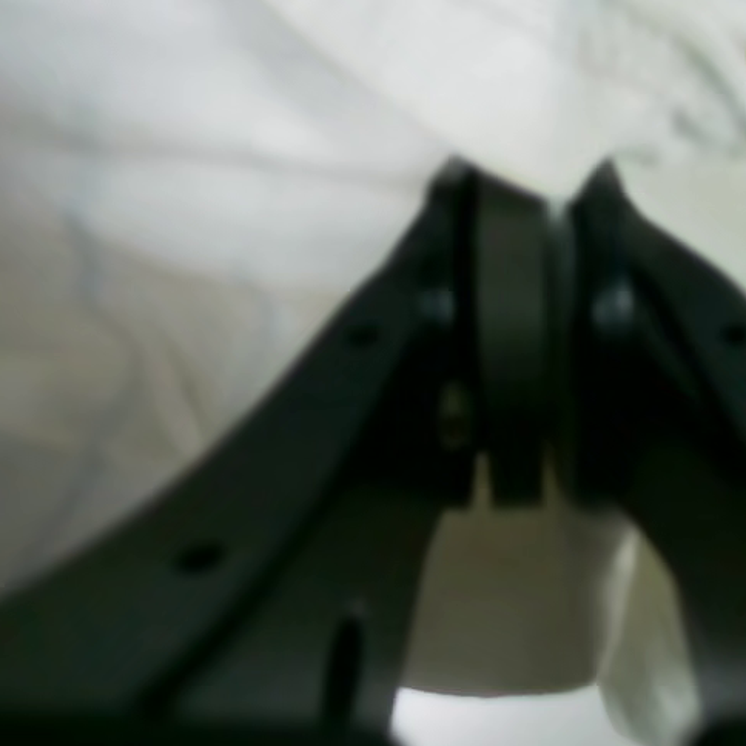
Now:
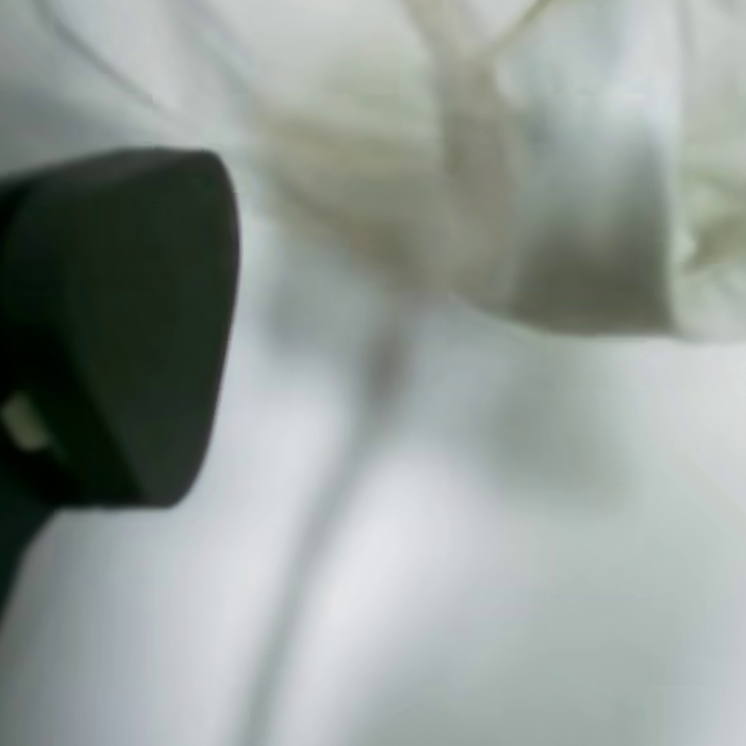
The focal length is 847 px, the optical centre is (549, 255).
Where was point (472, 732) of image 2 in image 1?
out of view
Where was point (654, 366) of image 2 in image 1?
out of view
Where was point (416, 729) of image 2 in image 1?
out of view
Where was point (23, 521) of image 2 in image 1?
on the gripper
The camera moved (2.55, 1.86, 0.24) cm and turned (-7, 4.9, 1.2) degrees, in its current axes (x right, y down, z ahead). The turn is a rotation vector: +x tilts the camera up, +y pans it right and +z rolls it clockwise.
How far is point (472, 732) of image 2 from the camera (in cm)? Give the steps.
Match in image 1: out of view, so can't triangulate
Depth by eye ≈ 20.0 cm
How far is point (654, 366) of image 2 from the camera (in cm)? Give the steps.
Match in image 1: out of view, so can't triangulate
Depth by eye ≈ 20.6 cm
